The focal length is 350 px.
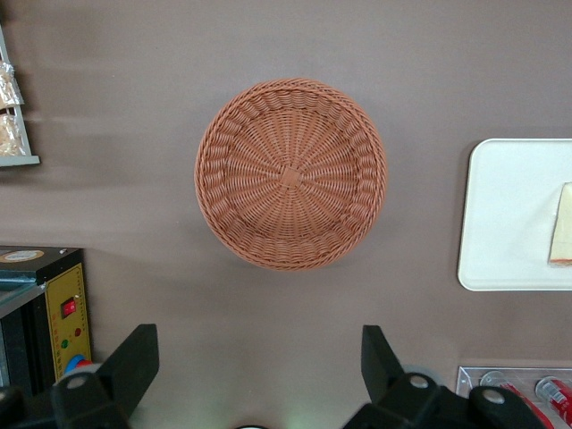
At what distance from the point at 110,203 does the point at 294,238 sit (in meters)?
0.321

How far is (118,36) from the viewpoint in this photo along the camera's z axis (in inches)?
21.16

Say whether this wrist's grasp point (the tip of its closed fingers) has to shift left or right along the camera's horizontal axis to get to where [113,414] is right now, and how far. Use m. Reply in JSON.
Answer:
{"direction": "left", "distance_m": 0.031}

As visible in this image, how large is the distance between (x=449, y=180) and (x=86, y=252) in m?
0.642

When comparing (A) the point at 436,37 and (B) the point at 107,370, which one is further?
(A) the point at 436,37

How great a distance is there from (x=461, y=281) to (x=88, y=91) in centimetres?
71.0

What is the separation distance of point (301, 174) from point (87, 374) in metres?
0.480

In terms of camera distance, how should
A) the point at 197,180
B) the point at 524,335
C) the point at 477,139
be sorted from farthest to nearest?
the point at 524,335
the point at 477,139
the point at 197,180

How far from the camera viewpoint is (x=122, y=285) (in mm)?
624

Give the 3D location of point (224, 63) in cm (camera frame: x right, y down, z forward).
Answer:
(-10.1, -24.5, 54.5)

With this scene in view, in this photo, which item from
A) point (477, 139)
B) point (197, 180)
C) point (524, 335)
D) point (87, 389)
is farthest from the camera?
point (524, 335)

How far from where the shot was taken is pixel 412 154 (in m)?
0.573

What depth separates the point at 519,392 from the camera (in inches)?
25.95

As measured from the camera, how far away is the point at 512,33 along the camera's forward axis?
0.534 m

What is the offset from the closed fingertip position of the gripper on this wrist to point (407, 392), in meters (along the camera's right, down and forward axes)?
(0.047, -0.002, -0.064)

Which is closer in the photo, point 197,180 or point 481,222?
point 197,180

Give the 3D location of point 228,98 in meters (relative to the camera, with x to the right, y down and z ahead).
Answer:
(-0.097, -0.194, 0.556)

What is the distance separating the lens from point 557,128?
56.4cm

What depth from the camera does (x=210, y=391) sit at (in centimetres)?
67.0

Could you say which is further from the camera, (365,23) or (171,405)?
(171,405)

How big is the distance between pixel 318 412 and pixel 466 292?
36.5 centimetres

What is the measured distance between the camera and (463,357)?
25.67 inches

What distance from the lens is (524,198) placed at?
0.587m

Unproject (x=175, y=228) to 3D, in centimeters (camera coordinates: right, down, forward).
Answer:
(-19.6, 1.6, 60.1)

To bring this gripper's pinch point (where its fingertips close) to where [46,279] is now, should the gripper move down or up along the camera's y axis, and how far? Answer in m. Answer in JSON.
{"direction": "down", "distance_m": 0.037}

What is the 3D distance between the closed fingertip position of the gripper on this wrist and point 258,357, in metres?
0.535

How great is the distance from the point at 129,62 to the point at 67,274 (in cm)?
35.6
